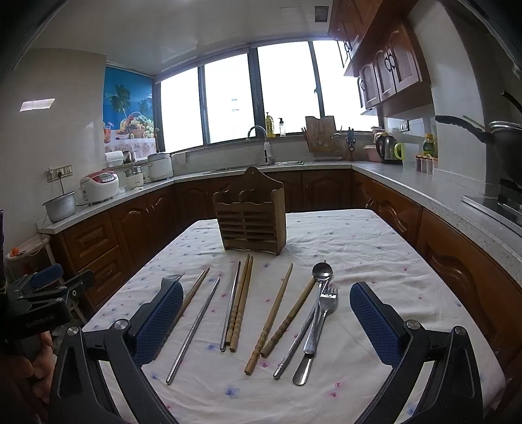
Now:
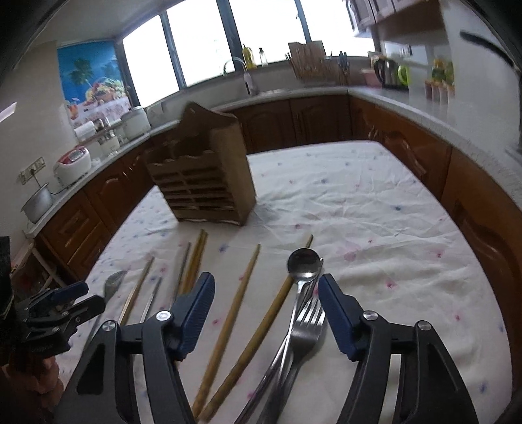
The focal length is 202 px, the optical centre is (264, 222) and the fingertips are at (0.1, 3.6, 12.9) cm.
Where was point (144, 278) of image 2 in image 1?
[203, 279]
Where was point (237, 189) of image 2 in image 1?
[279, 230]
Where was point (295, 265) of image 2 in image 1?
[317, 270]
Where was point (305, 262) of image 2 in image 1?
[323, 268]
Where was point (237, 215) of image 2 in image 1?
[277, 247]
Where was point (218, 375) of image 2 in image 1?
[273, 326]
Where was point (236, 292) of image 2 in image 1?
[280, 286]
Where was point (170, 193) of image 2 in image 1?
[227, 226]
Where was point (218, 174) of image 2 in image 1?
[270, 217]
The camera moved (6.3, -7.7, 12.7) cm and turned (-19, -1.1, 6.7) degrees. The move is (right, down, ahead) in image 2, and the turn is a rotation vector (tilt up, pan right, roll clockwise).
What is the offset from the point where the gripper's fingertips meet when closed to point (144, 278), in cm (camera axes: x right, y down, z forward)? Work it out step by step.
In image 1: (203, 279)
Lens distortion: too large to triangulate
Depth ≈ 22.5 cm
Right of the camera ≈ -15.8 cm
Down from the camera ≈ 7.4 cm
Offset = (right, down, depth) − fingertips = (-15.8, 7.4, 22.5) − (0.1, 3.6, 12.9) = (-15.9, 3.8, 9.6) cm
Between the fingers? no
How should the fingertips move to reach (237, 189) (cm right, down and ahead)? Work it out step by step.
In image 1: (279, 230)
Lens distortion: small
With the camera's turn undone = (279, 230) rotated by (19, 1.1, -6.7) degrees = (280, 159)
Disparity in x = 280 − 237 = 43 px
Pixels from centre = 280 − 264 = 16 px
Depth = (focal length × move right − pixels from centre × move ahead) / disparity = (202 × 6.3 − 16 × 12.7) / 43 = (1272.6 − 203.2) / 43 = 1069.4 / 43 = 24.9 cm
Right of the camera ≈ -3.4 cm
Down from the camera ≈ -4.3 cm
Offset = (right, down, depth) − fingertips = (-3.4, -4.3, 24.9) − (0.1, 3.6, 12.9) = (-3.5, -7.9, 12.0) cm
Between the fingers? no
